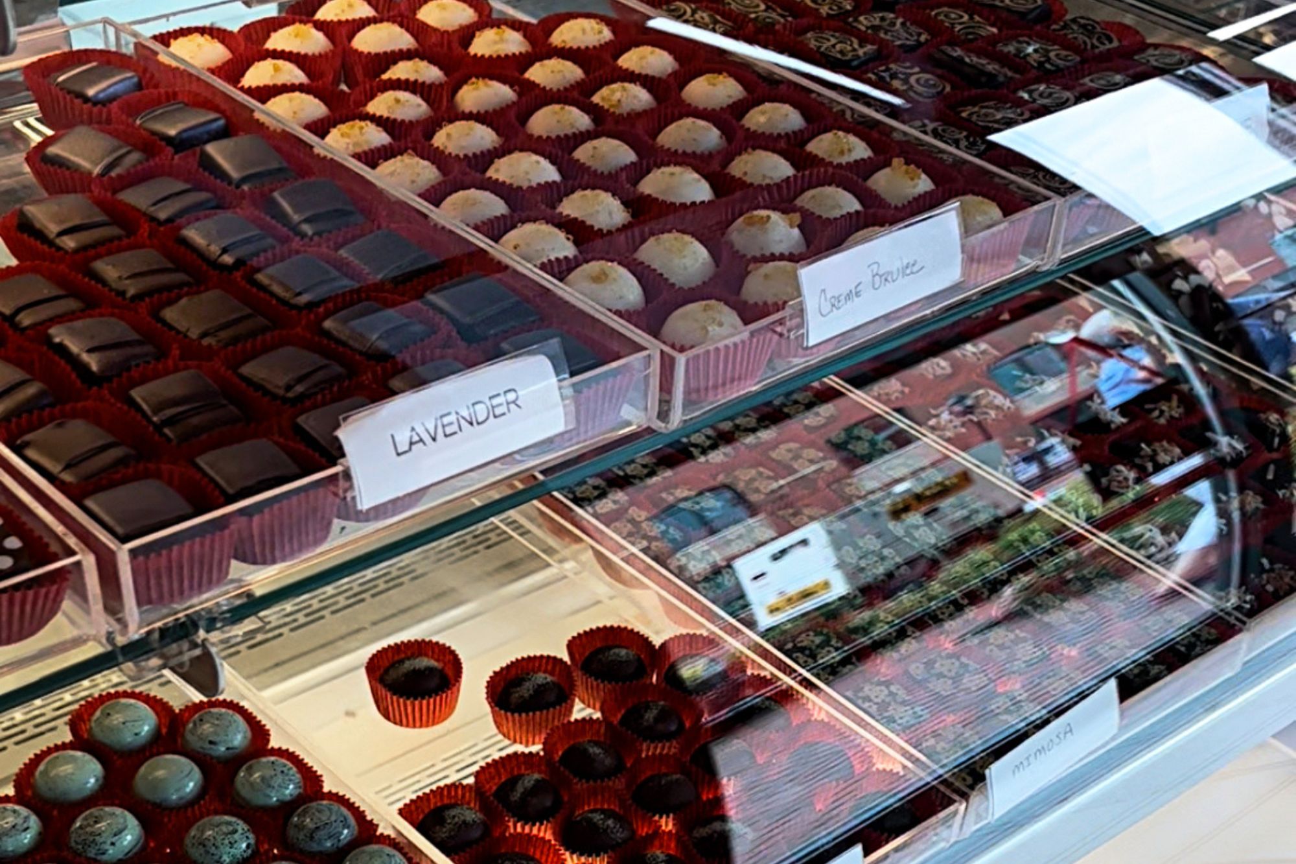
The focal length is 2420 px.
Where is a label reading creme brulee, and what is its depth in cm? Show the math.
Pixel: (880, 274)
Opposite edges: (805, 313), (960, 234)
Size in pixels = sqrt((960 - 805)**2 + (313 - 234)**2) = 174 px
Actual size ~ 5.9 cm
Distance from the camera = focal length * actual size / size in pixels = 2420 * 5.9 / 174 = 82.1 cm
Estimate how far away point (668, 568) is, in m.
1.01
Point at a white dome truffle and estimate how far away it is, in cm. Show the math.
Pixel: (678, 258)
Opposite edges: (640, 245), (714, 273)
Size in pixels = sqrt((714 - 640)**2 + (273 - 245)**2) = 79 px
Actual size ~ 2.8 cm
Distance from the camera = focal length * actual size / size in pixels = 2420 * 2.8 / 79 = 85.8 cm
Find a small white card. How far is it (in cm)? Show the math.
Pixel: (451, 427)
Opposite edges: (350, 466), (557, 385)
Size in pixels = sqrt((557 - 350)**2 + (466 - 385)**2) = 222 px
Actual size ~ 6.7 cm
Distance from the camera = focal length * actual size / size in pixels = 2420 * 6.7 / 222 = 73.0 cm
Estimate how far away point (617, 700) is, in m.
0.97
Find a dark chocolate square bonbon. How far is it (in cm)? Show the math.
Pixel: (72, 450)
Opposite edges: (13, 445), (136, 455)
Size in pixels = sqrt((136 - 13)**2 + (455 - 445)**2) = 123 px
Actual size ~ 3.7 cm
Distance from the camera = focal length * actual size / size in pixels = 2420 * 3.7 / 123 = 72.8 cm
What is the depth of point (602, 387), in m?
0.76
